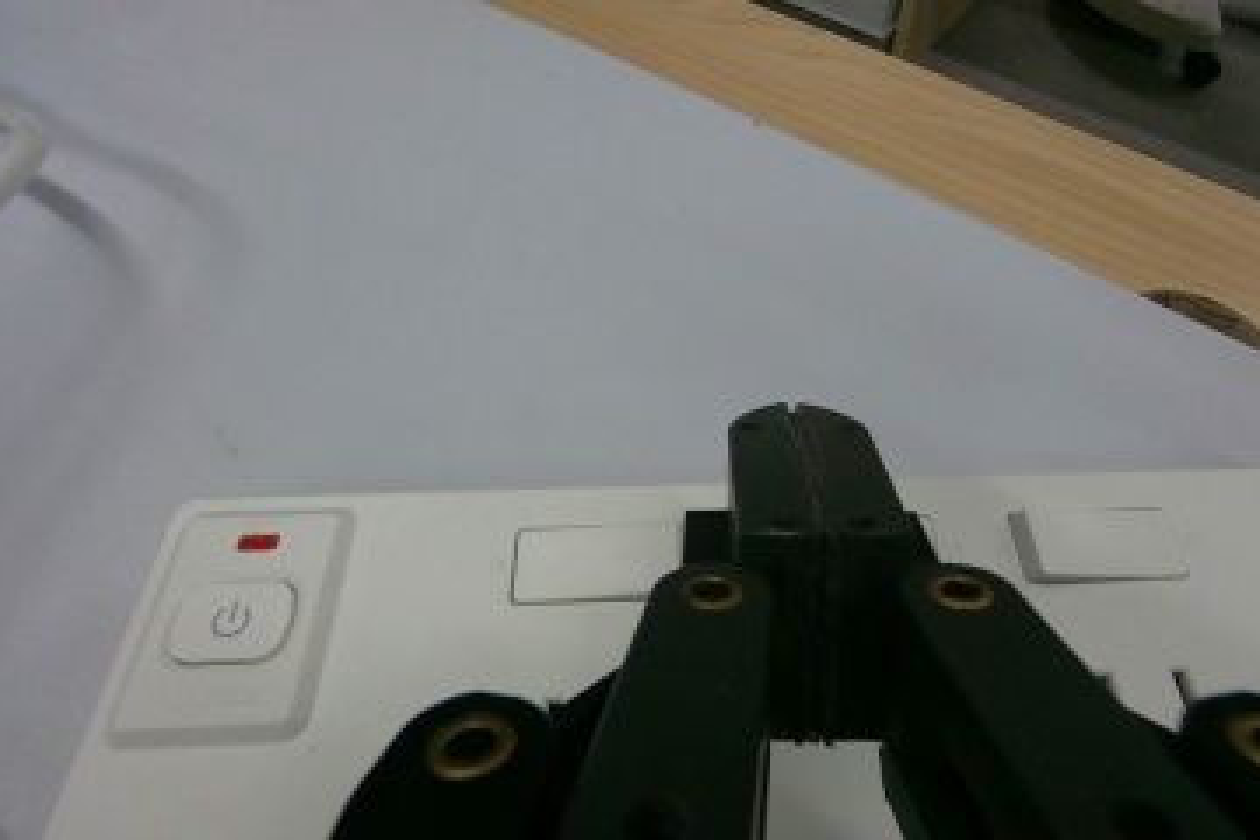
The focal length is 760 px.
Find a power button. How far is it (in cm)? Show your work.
Location: (229, 628)
Opposite edges: (173, 623), (288, 623)
Apparent size = 288 - 173 = 115 px
Real size ≈ 1.8 cm
Distance = focal length * real size / apparent size = 760 * 1.8 / 115 = 11.9 cm
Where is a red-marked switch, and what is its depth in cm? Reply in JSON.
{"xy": [257, 544], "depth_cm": 12.9}
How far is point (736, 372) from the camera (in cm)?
18.6
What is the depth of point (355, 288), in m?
0.198
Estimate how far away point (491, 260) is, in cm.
20.5
